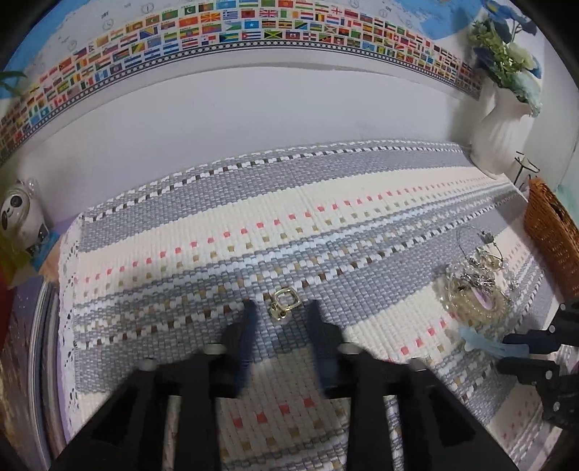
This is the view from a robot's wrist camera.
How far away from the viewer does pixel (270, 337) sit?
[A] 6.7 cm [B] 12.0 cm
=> B
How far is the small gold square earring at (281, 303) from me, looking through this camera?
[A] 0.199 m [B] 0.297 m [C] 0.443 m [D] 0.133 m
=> D
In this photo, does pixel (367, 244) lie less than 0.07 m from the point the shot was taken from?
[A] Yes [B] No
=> B
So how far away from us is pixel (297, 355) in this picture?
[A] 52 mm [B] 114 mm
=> B
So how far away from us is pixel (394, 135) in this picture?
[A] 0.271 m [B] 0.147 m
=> A
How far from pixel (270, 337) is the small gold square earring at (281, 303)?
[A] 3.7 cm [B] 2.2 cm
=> B
